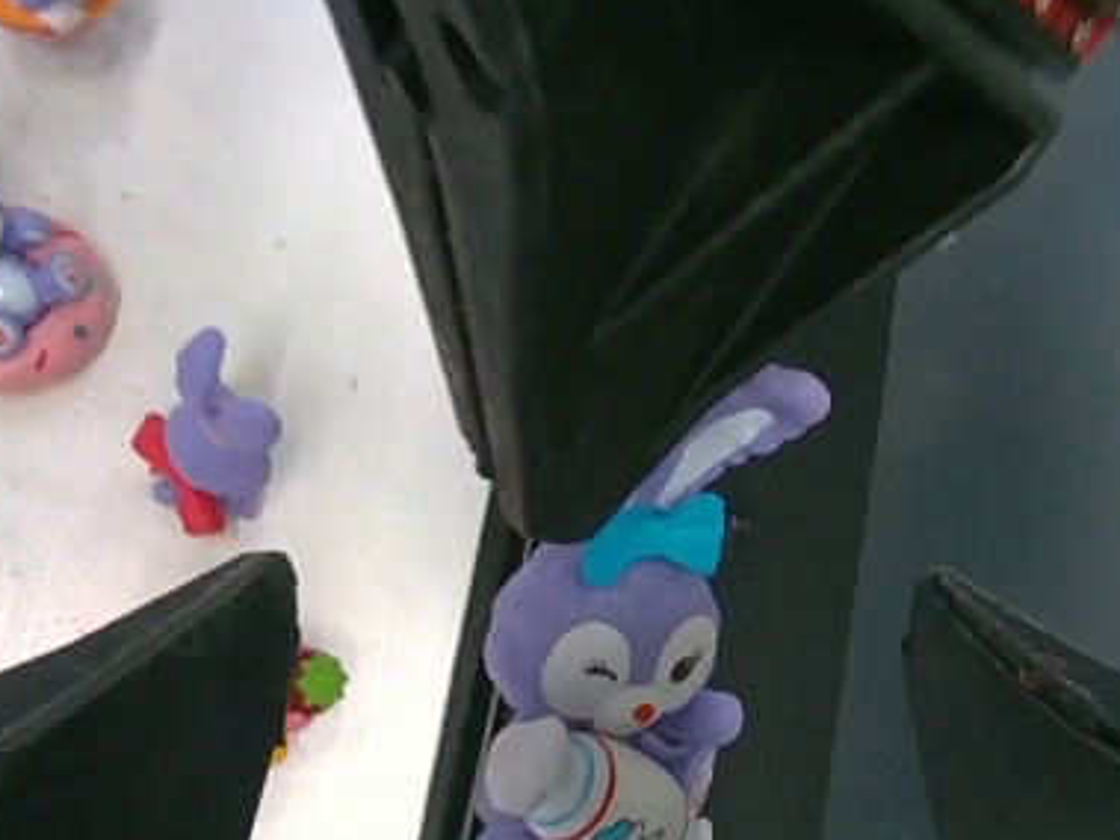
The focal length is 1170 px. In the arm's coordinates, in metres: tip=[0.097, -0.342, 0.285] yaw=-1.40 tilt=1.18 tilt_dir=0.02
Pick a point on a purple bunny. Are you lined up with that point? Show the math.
Purple bunny: at (604, 622)
Where the gripper would land if lowered vertically: (554, 608)
Gap right in the picture ≈ 0.007 m
Gap up in the picture ≈ -0.002 m
Picture right, in the arm's axes = (cos(yaw), sin(yaw)) = (cos(-1.40), sin(-1.40)) = (0.170, -0.985)
Picture up, in the arm's axes = (-sin(yaw), cos(yaw)) = (0.985, 0.170)
Move = gap right · picture right + gap up · picture up = 0.007 · (0.170, -0.985) + (-0.002) · (0.985, 0.170) = (-0.001, -0.007) m
Goal = tip + move = (0.097, -0.342) + (-0.001, -0.007) = (0.096, -0.349) m
Distance to move = √((-0.001)² + (-0.007)²) = 0.007 m
Lined up (within 0.02 m)? 0.007 < 0.02, so yes
